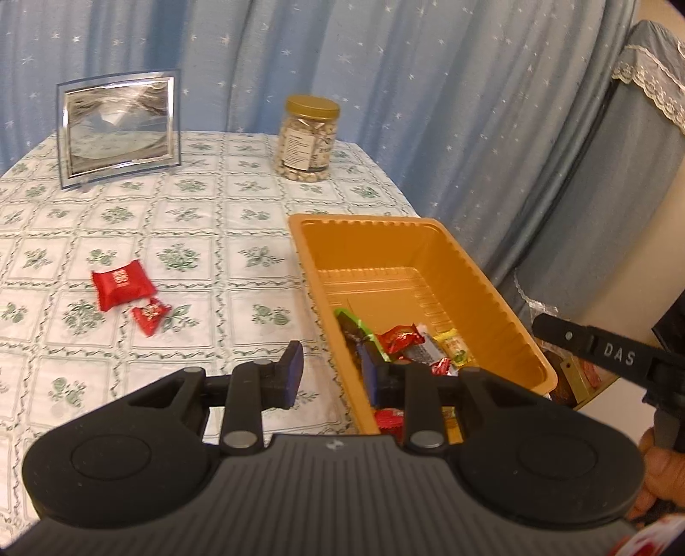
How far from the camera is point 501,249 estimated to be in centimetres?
130.0

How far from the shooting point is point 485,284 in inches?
13.45

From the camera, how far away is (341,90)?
2.297 ft

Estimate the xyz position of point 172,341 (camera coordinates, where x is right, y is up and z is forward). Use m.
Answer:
(-0.151, -0.066, 0.267)

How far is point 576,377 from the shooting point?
107.2cm

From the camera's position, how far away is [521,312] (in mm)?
1187

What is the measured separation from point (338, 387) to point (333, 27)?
748 mm

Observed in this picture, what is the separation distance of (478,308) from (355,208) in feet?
0.861

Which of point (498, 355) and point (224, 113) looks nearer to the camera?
point (498, 355)

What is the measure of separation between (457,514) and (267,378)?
0.071m

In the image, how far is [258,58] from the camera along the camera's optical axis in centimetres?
59.4

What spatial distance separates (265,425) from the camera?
233 mm

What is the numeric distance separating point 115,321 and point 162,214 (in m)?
0.184

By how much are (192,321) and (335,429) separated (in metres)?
0.169

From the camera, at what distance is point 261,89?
0.671 m

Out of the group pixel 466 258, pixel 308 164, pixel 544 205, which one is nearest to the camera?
pixel 466 258

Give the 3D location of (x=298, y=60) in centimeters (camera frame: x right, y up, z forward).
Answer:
(-9.0, 52.4, 66.8)

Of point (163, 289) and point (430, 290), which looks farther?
point (430, 290)

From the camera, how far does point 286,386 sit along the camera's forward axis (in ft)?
0.308

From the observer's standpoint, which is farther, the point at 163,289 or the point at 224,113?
the point at 224,113

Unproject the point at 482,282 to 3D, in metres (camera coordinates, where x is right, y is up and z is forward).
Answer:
(0.172, -0.014, 0.344)

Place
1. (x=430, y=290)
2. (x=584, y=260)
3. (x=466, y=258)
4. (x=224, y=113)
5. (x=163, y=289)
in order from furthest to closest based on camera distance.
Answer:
(x=584, y=260)
(x=224, y=113)
(x=430, y=290)
(x=466, y=258)
(x=163, y=289)

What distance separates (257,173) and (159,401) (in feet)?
1.684
